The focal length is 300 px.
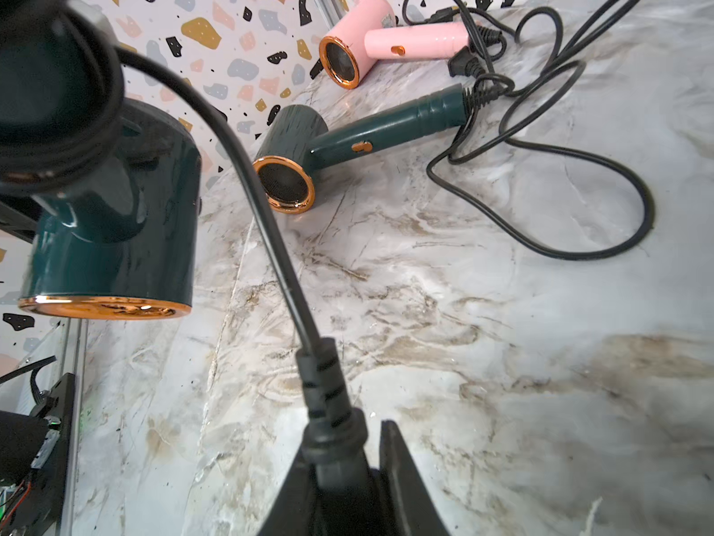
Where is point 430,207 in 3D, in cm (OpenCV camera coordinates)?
(6.4, -4.9, 26.3)

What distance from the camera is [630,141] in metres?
0.207

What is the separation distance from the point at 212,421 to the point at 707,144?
1.283 ft

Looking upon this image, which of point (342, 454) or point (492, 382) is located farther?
point (492, 382)

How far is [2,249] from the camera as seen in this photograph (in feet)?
1.591

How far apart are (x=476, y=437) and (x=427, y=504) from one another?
0.403ft

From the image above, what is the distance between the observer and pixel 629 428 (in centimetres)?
13.6

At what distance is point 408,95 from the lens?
1.258 feet

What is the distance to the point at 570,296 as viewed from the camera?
17.5 centimetres

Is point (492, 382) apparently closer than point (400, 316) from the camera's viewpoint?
Yes

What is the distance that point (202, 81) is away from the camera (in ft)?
1.833

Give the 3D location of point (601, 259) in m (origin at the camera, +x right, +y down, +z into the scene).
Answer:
(0.143, -0.005, 0.178)

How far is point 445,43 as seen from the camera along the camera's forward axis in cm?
35.9

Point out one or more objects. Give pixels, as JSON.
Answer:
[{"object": "cord", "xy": [264, 209]}]

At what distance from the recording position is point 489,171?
253mm

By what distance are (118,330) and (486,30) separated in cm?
59.7

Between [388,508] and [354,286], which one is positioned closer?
[388,508]

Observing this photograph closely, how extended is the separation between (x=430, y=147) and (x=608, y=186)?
0.156m
